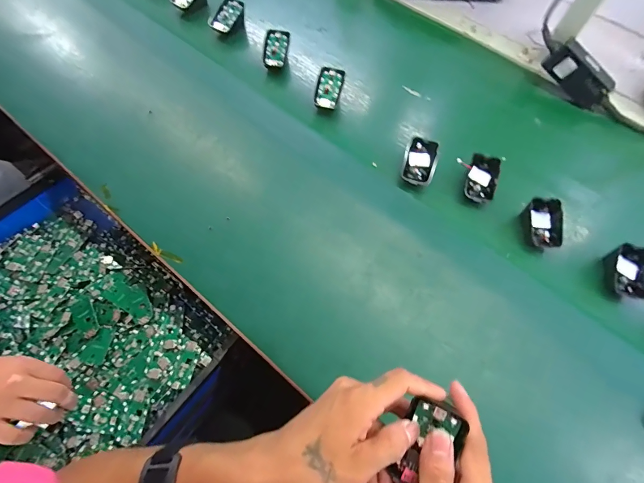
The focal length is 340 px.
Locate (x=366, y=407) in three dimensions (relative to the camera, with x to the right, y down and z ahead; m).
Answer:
(0.032, 0.120, 0.243)

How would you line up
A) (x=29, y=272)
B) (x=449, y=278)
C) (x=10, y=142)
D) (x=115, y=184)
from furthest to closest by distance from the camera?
(x=10, y=142) > (x=29, y=272) > (x=115, y=184) > (x=449, y=278)

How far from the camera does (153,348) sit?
1.619 feet

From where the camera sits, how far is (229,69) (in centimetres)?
65.5

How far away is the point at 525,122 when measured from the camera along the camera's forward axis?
2.215 ft

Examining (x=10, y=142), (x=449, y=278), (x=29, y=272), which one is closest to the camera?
(x=449, y=278)

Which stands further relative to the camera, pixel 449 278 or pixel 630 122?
pixel 630 122

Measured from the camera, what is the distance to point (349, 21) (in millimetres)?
852

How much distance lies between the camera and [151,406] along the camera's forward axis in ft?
1.52

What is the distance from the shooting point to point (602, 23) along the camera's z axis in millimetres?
685

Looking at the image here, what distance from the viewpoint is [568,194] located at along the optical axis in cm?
66.8

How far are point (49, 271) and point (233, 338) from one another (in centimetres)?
34.9

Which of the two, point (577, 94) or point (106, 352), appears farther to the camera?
point (577, 94)

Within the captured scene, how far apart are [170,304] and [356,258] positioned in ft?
1.00

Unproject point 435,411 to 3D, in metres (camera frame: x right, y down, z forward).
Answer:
(0.086, 0.129, 0.256)

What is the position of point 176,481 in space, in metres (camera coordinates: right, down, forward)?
(-0.112, 0.185, 0.261)

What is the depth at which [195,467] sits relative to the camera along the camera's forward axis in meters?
0.26

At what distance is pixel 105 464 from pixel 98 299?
0.30 m

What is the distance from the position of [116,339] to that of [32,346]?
0.12 m

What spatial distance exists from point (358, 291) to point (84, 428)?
42.1cm

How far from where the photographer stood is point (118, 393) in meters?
0.47

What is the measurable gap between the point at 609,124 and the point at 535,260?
0.34m

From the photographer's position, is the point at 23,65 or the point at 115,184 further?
the point at 23,65
